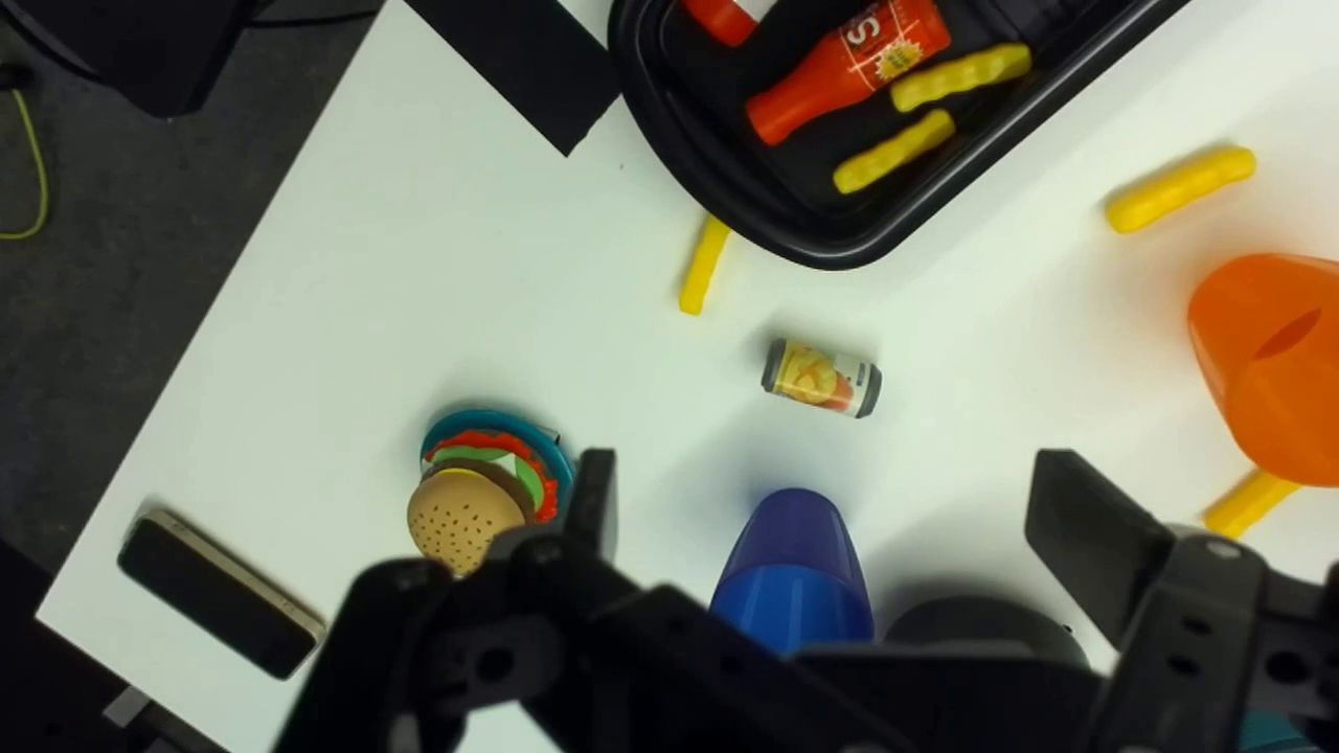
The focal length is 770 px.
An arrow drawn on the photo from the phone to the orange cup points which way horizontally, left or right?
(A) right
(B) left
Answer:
(A) right
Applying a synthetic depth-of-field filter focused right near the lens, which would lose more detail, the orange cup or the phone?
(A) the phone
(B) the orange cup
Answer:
(A) the phone
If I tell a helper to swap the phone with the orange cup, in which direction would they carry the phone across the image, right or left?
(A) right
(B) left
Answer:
(A) right
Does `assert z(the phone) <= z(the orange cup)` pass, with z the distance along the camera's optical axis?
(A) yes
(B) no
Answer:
(B) no
